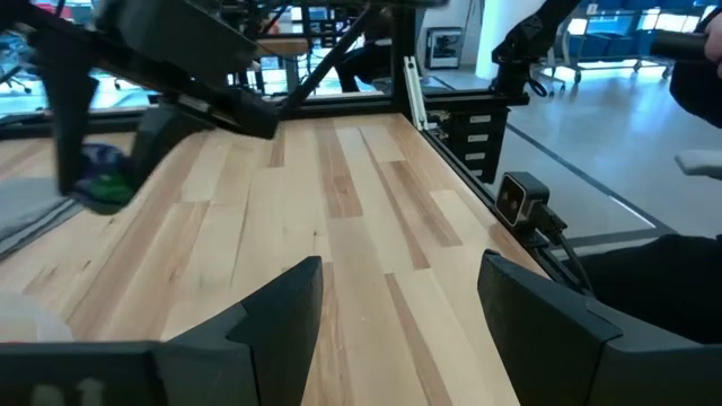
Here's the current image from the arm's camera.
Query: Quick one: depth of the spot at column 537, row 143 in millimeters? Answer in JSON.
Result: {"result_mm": 2989}
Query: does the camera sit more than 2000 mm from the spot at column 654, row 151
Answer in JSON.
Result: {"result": true}
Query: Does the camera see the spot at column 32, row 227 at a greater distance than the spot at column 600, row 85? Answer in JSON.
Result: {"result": false}
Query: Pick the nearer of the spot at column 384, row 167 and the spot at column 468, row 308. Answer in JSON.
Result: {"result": "spot at column 468, row 308"}
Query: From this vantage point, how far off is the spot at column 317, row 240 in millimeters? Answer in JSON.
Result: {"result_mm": 379}
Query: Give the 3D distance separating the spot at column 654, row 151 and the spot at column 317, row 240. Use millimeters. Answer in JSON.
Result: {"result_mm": 3426}
